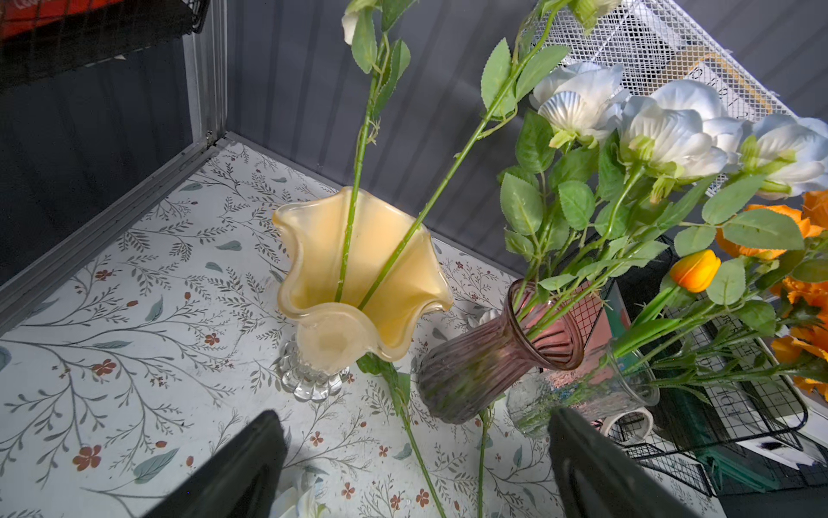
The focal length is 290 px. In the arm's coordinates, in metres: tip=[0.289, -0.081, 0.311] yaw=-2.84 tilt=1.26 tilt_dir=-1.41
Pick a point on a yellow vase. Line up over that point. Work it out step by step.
Yellow vase: at (340, 331)
Spot straight below the gripper: (288, 512)
Gap right in the image ≈ -0.013 m (measured in the arm's xy plane; from this camera angle, the point appears right of the landing spot)
Gap up in the image ≈ 0.078 m
Image right, in the arm's axes = (cos(yaw), sin(yaw)) = (cos(-2.84), sin(-2.84)) = (-0.955, -0.297)
Image up, in the arm's axes = (-sin(yaw), cos(yaw)) = (0.297, -0.955)
Move = gap right × image right + gap up × image up = -0.013 × (-0.955, -0.297) + 0.078 × (0.297, -0.955) = (0.036, -0.071) m
New position = tip + move = (0.289, -0.081) + (0.036, -0.071) = (0.325, -0.152) m
Distance to move = √(0.036² + (-0.071)²) = 0.080 m
Lined up already (within 0.02 m)? 0.080 ≥ 0.02, so no
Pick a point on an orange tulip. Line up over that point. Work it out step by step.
Orange tulip: at (694, 270)
Spot straight below the gripper: (288, 512)
Gap right in the image ≈ 0.334 m
Gap up in the image ≈ 0.180 m
Image right, in the arm's axes = (cos(yaw), sin(yaw)) = (cos(-2.84), sin(-2.84)) = (-0.955, -0.297)
Image up, in the arm's axes = (-sin(yaw), cos(yaw)) = (0.297, -0.955)
Move = gap right × image right + gap up × image up = 0.334 × (-0.955, -0.297) + 0.180 × (0.297, -0.955) = (-0.266, -0.271) m
New position = tip + move = (0.289, -0.081) + (-0.266, -0.271) = (0.023, -0.352) m
Distance to move = √((-0.266)² + (-0.271)²) = 0.380 m
Lined up already (within 0.02 m)? 0.380 ≥ 0.02, so no
